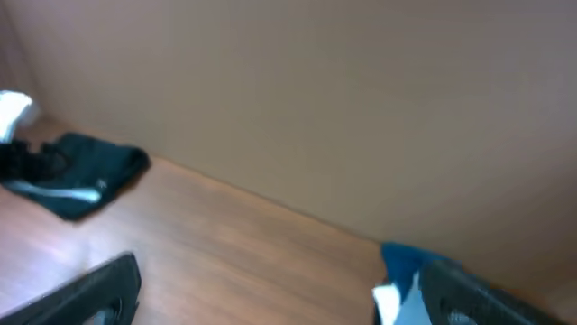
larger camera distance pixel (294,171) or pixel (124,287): Pixel (294,171).
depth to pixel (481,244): 68.1 cm.
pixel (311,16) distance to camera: 51.4 cm.
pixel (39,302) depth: 6.1 cm.
